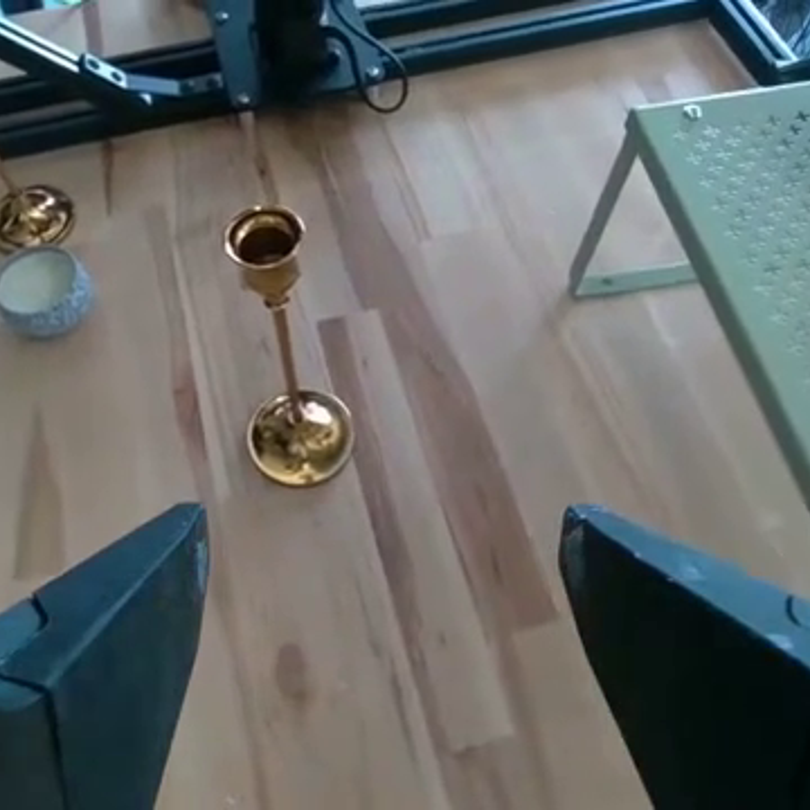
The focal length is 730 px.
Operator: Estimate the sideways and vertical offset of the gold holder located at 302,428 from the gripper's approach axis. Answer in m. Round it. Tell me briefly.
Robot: You'd move 0.03 m to the left and 0.12 m down.
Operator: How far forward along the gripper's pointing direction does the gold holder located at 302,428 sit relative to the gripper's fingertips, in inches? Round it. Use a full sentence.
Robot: The forward offset of the gold holder located at 302,428 from the gripper's fingertips along the gripper's pointing direction is 13 in.
